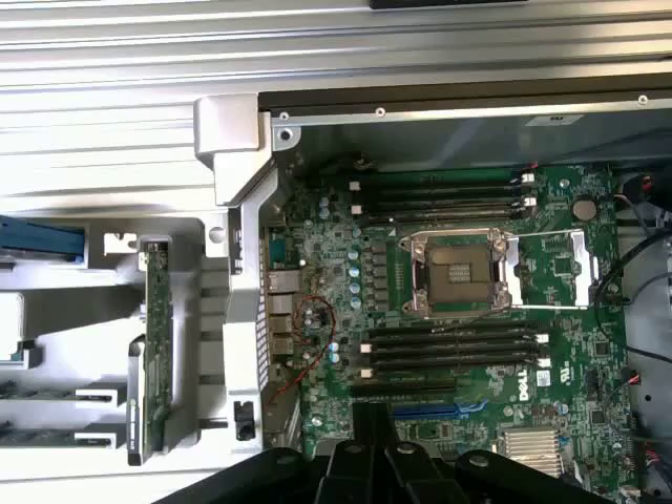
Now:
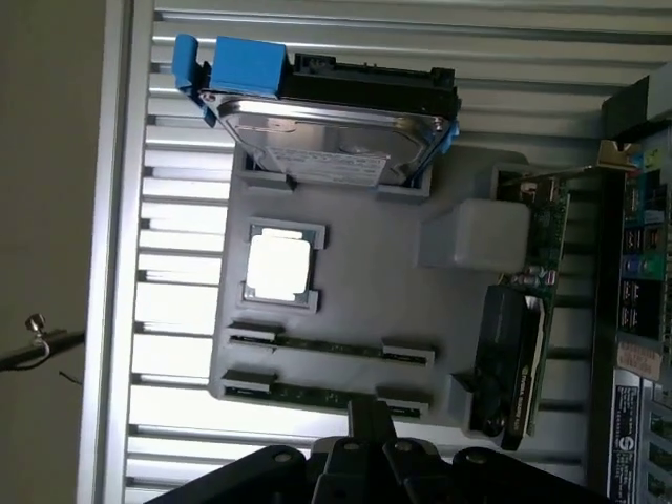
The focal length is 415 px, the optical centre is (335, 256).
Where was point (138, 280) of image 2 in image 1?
out of view
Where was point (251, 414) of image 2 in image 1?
out of view
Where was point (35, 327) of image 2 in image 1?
out of view
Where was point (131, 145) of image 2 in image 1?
out of view
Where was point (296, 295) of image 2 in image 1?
[12, 355]
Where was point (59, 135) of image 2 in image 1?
out of view
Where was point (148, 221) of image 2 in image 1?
out of view
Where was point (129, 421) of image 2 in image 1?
out of view
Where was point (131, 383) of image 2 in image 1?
out of view
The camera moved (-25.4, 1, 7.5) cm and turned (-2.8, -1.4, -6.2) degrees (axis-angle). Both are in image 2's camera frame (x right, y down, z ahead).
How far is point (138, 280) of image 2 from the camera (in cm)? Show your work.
In image 1: out of view, so can't triangulate
Depth by eye ≈ 31.8 cm
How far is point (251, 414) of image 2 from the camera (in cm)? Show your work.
In image 1: out of view, so can't triangulate
Depth by eye ≈ 31.1 cm
